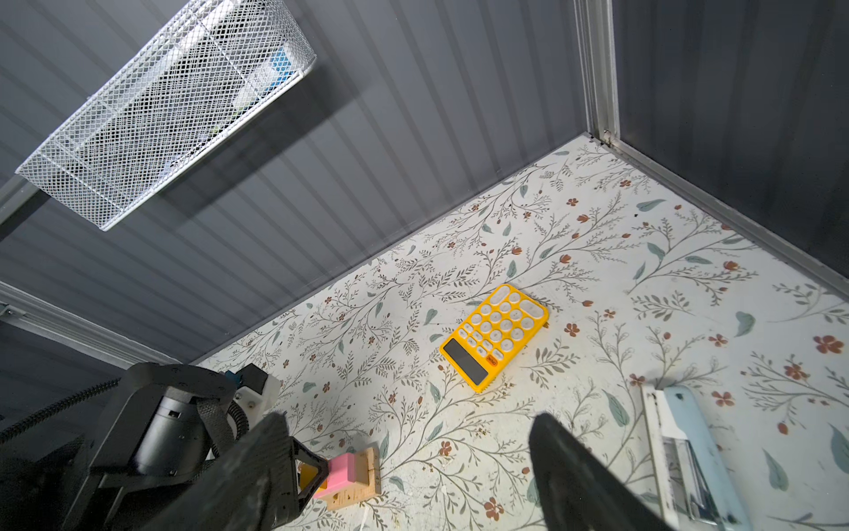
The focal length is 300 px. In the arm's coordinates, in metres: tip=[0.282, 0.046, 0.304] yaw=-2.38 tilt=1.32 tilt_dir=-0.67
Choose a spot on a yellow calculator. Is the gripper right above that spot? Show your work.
Yellow calculator: at (487, 340)
Where the gripper would land: below the picture
Offset right in the picture ≈ -0.027 m
Offset up in the picture ≈ 0.189 m
Picture right, in the arm's axes = (cos(yaw), sin(yaw)) = (cos(-2.38), sin(-2.38)) = (-0.724, -0.690)
Picture up, in the arm's axes = (-sin(yaw), cos(yaw)) = (0.690, -0.724)
Move = offset right * picture right + offset up * picture up = -0.027 * (-0.724, -0.690) + 0.189 * (0.690, -0.724) = (0.150, -0.118) m
Goal = tip + move = (0.282, 0.046) + (0.150, -0.118) = (0.432, -0.072) m
Length of the move = sqrt(0.150^2 + (-0.118)^2) = 0.191 m
Lined up (within 0.02 m)? 0.191 >= 0.02, so no
